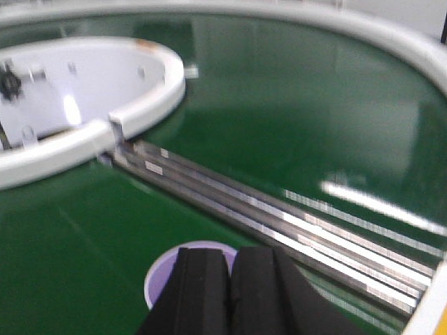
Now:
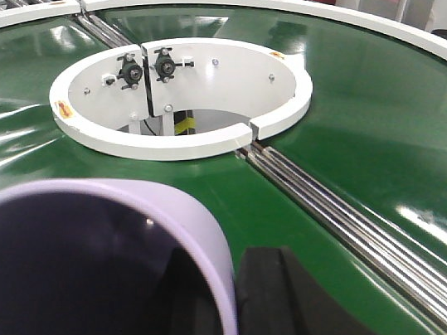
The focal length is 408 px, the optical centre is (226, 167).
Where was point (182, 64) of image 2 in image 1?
[30, 75]
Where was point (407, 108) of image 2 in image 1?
[293, 73]
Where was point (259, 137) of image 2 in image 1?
[125, 132]
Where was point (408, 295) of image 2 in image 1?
[339, 283]
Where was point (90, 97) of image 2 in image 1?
out of view
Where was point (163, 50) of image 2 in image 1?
[0, 63]
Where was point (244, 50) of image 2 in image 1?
[102, 47]
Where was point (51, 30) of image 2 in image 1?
out of view
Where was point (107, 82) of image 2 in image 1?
out of view
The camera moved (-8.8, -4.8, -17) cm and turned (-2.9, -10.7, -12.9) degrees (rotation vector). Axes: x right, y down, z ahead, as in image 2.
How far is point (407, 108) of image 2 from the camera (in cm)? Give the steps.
Match in image 1: (293, 73)
Lens distortion: small
Without the rotation = (293, 73) rotated by (2.9, 10.7, 12.9) degrees = (399, 73)
Shift in y = 73 - 108 = -35 px
Pixels from centre = 73 - 167 = -94 px
Depth = (focal length * move down - pixels from centre * move ahead) / shift = (408 * (-4.8) - (-94) * (-17)) / (-35) = (-1958.4 - 1598) / (-35) = -3556.4 / (-35) = 101.6 cm
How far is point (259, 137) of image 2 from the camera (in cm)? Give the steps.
Match in image 1: (125, 132)
Lens distortion: small
Without the rotation = (125, 132) rotated by (2.9, 10.7, 12.9) degrees = (215, 100)
Shift in x = 215 - 259 = -44 px
Pixels from centre = 215 - 226 = -11 px
Depth = (focal length * move right - pixels from centre * move ahead) / shift = (408 * (-8.8) - (-11) * (-17)) / (-44) = (-3590.4 - 187) / (-44) = -3777.4 / (-44) = 85.9 cm
